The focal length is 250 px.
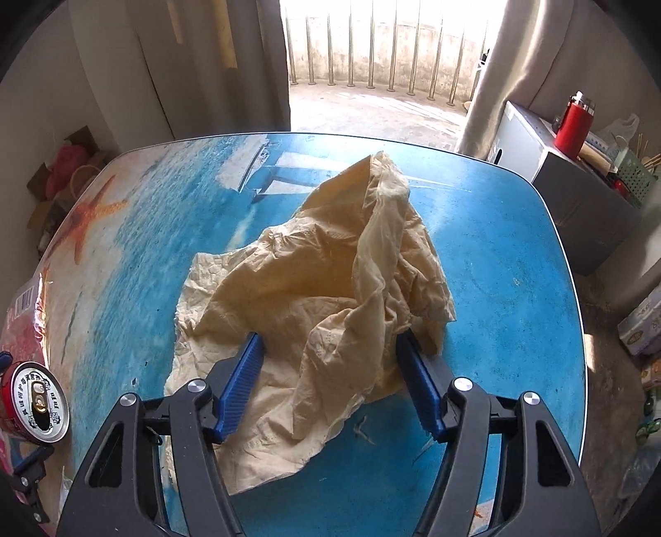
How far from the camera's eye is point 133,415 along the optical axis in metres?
0.052

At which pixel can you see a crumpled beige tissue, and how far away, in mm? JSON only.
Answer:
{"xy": [322, 298], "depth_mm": 110}

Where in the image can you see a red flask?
(574, 124)

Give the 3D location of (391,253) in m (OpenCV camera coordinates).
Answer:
(0.022, -0.007, 0.084)

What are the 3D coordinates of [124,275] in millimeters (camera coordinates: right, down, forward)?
(-159, 1, 154)

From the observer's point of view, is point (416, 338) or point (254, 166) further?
point (254, 166)

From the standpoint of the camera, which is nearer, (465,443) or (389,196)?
(465,443)

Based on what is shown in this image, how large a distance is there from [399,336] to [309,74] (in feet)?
6.793

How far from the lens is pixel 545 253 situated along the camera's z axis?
0.493 feet

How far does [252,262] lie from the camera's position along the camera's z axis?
112mm

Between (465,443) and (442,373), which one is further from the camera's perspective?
(442,373)

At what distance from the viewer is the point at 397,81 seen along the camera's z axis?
135.3 centimetres

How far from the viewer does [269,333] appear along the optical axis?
11.3 centimetres

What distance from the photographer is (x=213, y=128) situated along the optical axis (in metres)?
0.791

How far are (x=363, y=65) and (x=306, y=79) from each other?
1.530ft

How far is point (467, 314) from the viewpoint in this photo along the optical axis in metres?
0.131

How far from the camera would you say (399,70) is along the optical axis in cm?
127.1

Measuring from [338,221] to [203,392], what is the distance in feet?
0.285

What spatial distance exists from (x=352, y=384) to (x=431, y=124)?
147.8 centimetres
